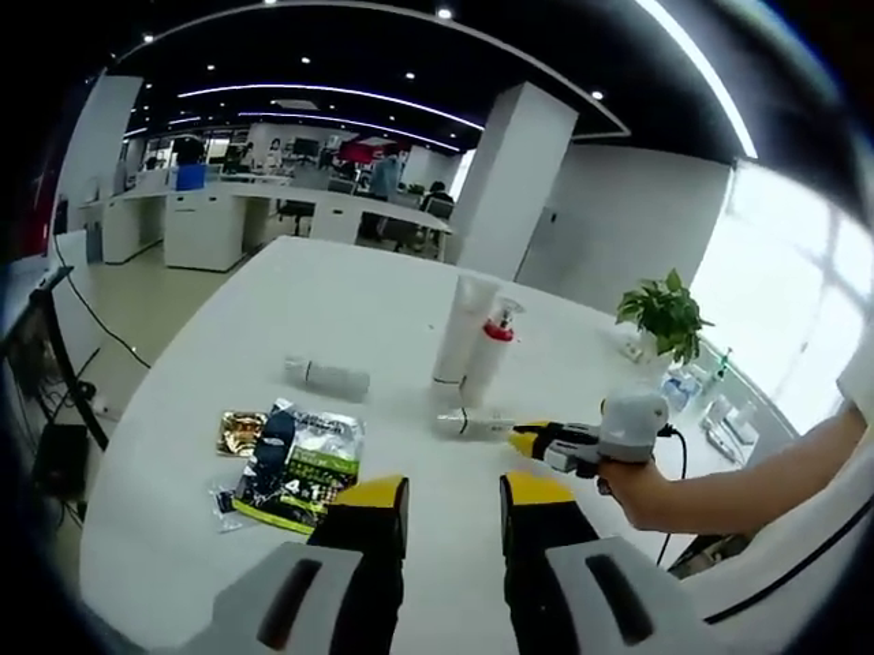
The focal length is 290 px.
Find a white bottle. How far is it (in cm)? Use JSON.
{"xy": [493, 341], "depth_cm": 37.4}
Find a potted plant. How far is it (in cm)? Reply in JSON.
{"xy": [663, 310], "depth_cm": 79.7}
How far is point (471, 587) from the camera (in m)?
0.19
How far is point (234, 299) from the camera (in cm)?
44.8
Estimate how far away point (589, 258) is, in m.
2.74
